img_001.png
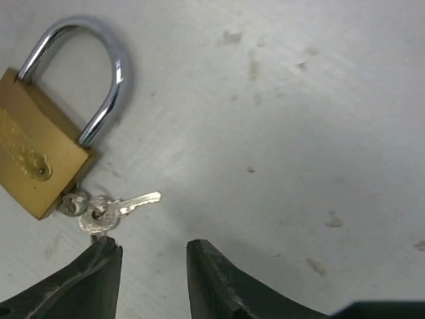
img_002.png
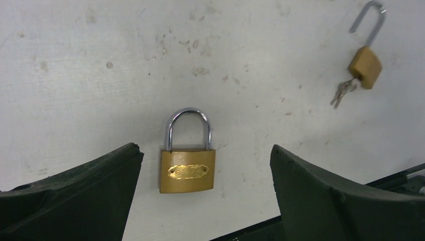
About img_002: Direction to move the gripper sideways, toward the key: right.
